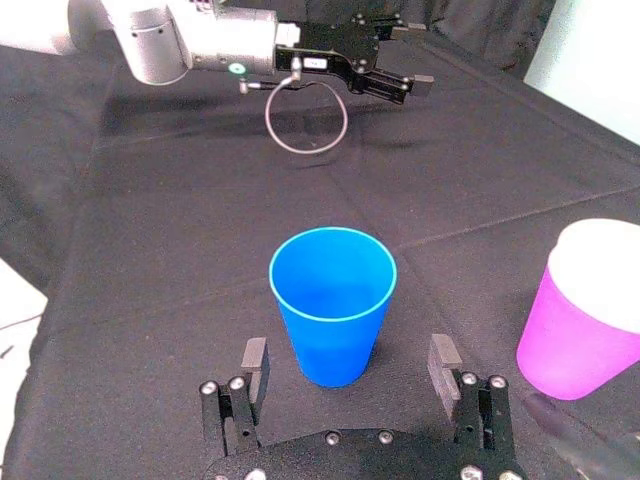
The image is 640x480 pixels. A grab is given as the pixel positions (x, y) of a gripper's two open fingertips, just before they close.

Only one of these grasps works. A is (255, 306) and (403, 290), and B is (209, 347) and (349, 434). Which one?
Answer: A

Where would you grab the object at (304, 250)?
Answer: [[254, 306], [409, 308]]

